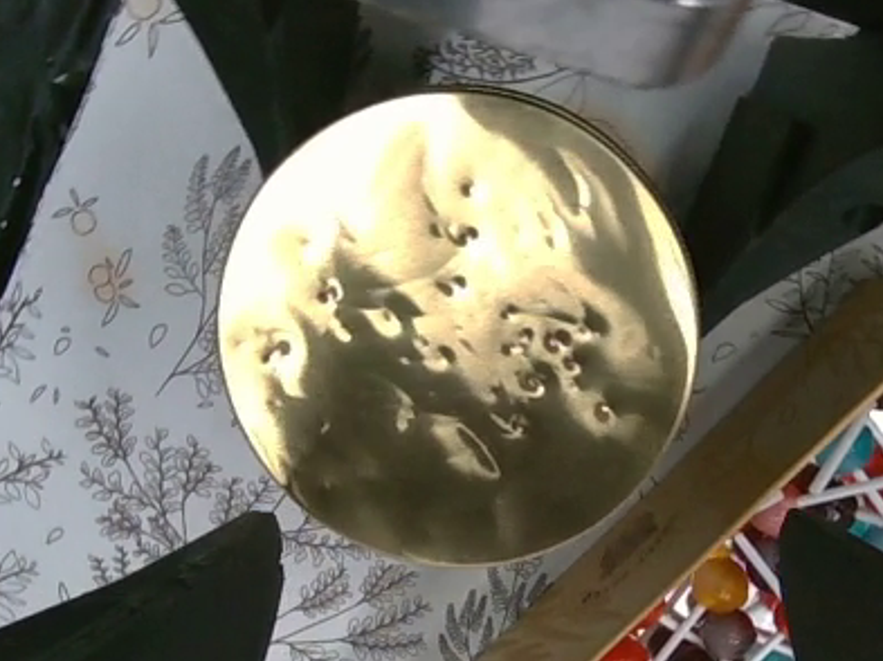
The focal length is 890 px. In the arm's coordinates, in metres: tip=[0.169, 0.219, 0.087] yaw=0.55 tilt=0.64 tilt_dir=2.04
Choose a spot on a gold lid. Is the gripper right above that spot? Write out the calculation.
Gold lid: pixel (459, 302)
Where the gripper would land: (528, 520)
Gap right in the image ≈ -0.012 m
Gap up in the image ≈ 0.038 m
Image right, in the arm's axes = (cos(yaw), sin(yaw)) = (cos(0.55), sin(0.55)) = (0.853, 0.523)
Image up, in the arm's axes = (-sin(yaw), cos(yaw)) = (-0.523, 0.853)
Move = gap right * image right + gap up * image up = -0.012 * (0.853, 0.523) + 0.038 * (-0.523, 0.853) = (-0.030, 0.026) m
New position = tip + move = (0.169, 0.219) + (-0.030, 0.026) = (0.139, 0.245) m
Length of the move = sqrt((-0.030)^2 + 0.026^2) = 0.040 m
Lined up (within 0.02 m)? 0.040 >= 0.02, so no
